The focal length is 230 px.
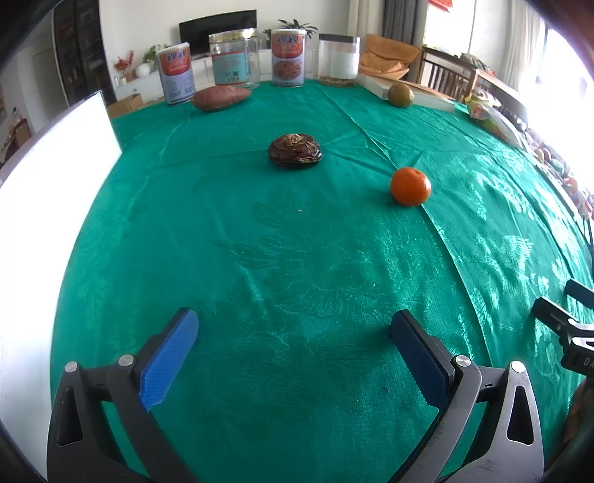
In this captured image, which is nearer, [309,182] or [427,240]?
[427,240]

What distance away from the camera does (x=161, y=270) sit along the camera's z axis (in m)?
0.13

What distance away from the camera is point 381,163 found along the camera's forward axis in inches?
7.94

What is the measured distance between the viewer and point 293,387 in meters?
0.09

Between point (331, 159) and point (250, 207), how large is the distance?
9.3 centimetres

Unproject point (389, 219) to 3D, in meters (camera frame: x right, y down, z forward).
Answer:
(0.070, -0.020, 0.157)

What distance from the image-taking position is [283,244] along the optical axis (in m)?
0.14

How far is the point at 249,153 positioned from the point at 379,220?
0.448 ft

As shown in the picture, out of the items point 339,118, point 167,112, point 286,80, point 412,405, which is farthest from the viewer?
point 286,80

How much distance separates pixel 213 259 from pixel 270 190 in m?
0.07

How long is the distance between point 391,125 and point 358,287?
0.837ft

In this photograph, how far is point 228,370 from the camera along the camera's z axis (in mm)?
98

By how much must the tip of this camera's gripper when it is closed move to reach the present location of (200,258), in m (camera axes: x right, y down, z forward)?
(-0.059, -0.027, 0.005)

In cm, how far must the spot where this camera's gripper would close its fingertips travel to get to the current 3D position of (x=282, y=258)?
2.9

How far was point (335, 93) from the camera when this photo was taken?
0.34 metres

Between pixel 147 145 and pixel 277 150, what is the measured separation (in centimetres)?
19.5

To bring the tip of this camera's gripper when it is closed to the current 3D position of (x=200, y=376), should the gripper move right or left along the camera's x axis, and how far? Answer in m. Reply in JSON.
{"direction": "left", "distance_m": 0.047}

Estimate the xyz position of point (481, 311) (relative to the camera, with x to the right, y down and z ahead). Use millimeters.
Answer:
(126, 44, 112)

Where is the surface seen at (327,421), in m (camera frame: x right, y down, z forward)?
(0.015, 0.082, 0.083)

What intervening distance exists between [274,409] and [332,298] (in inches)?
2.60

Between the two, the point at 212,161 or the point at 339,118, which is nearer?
the point at 212,161

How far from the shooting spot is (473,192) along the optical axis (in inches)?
7.31

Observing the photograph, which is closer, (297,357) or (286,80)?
(297,357)

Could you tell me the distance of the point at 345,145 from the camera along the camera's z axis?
21.8 centimetres

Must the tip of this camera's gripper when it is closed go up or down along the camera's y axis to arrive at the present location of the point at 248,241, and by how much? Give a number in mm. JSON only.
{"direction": "up", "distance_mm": 38}

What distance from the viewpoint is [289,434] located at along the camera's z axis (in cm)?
7.9

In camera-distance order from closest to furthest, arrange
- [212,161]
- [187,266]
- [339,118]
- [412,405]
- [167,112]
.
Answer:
[412,405], [187,266], [212,161], [339,118], [167,112]
